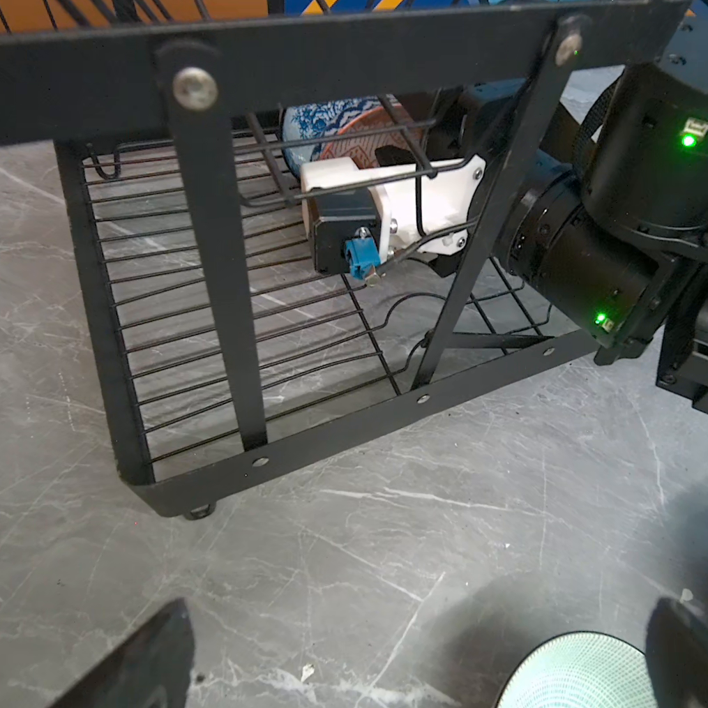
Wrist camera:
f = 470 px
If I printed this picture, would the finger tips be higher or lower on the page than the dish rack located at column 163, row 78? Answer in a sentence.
In the picture, the finger tips appear lower than the dish rack located at column 163, row 78.
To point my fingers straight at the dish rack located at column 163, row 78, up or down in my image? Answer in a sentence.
The gripper, to aim squarely at the dish rack located at column 163, row 78, must move in the image up.
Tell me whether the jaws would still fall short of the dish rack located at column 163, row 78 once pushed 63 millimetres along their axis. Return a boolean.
false
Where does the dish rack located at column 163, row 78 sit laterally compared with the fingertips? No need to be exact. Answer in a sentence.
The side-to-side move that centers the gripper on the dish rack located at column 163, row 78 is 49 millimetres left.
